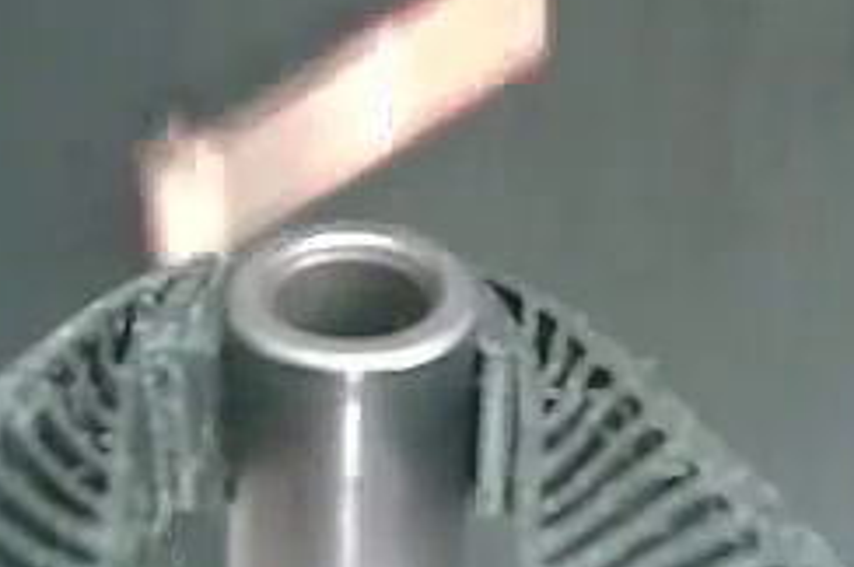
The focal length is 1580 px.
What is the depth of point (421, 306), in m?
0.121
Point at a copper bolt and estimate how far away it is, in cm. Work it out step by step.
Location: (362, 89)
Endpoints: (324, 56), (383, 163)
Size in pixels = √((383 - 324)² + (163 - 56)²) = 122 px
Actual size ≈ 2.1 cm
Distance from the camera = focal length · actual size / size in pixels = 1580 · 2.1 / 122 = 27.2 cm
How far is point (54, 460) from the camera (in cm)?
10.1
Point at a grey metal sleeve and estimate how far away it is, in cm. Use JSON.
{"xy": [330, 484], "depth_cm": 11.3}
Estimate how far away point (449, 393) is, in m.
0.113
